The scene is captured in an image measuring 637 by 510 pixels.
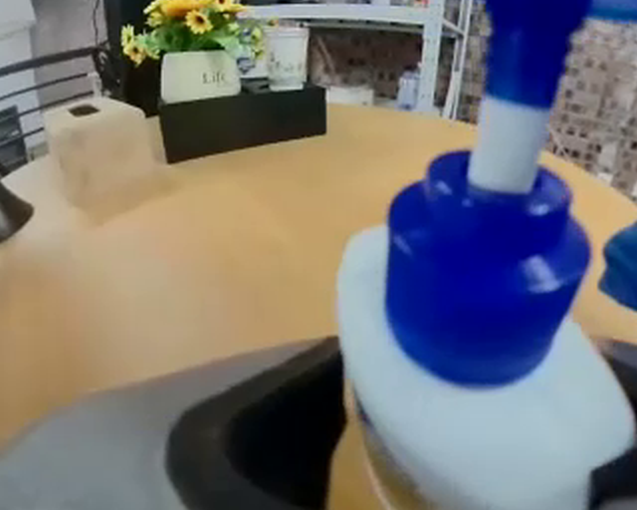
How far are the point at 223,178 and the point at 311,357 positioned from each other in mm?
323

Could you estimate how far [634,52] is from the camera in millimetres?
616

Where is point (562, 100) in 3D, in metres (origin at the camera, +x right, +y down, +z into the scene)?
(1.093, -0.704, 0.947)

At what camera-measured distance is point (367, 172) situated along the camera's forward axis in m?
0.37

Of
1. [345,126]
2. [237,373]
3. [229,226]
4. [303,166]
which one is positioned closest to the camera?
[237,373]

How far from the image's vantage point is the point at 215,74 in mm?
428

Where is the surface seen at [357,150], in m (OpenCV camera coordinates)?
(0.052, -0.155, 0.435)

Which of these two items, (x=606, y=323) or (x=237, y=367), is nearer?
(x=237, y=367)

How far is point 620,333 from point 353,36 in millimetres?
1742

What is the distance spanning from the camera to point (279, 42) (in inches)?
15.77

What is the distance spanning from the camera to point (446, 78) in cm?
120.2

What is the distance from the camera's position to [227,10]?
380mm

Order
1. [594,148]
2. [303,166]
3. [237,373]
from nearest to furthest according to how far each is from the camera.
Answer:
1. [237,373]
2. [303,166]
3. [594,148]

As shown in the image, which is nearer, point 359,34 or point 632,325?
point 632,325

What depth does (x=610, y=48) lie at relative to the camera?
0.68 metres

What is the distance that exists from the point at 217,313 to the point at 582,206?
1.284ft

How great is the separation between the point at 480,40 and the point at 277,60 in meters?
1.21

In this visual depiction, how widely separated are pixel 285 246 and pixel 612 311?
265mm

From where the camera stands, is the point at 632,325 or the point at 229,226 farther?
the point at 229,226

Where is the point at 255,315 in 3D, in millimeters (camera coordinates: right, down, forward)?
(-41, 39, 209)

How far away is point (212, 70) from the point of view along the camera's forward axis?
42.1cm

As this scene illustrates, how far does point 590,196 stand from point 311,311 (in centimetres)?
37.5

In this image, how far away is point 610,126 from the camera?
86.6 centimetres
